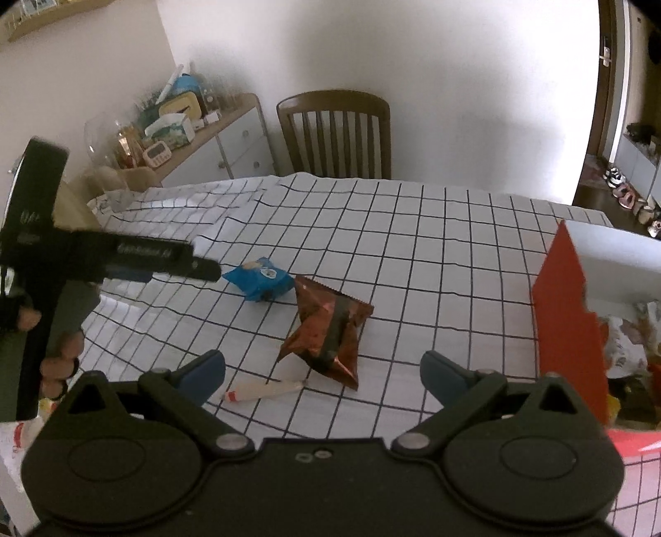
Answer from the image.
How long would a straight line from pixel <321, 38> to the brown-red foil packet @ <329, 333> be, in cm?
Looks like 101.6 cm.
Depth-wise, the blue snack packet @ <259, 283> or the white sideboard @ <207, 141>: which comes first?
The blue snack packet is in front.
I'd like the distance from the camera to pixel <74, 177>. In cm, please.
65.5 cm from the camera.
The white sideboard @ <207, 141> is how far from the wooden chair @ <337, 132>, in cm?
Somewhere around 47.4 cm.
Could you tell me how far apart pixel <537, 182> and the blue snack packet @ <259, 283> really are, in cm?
The distance is about 114.6 cm.
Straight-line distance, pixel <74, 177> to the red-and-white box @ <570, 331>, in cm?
That's roughly 111.9 cm.
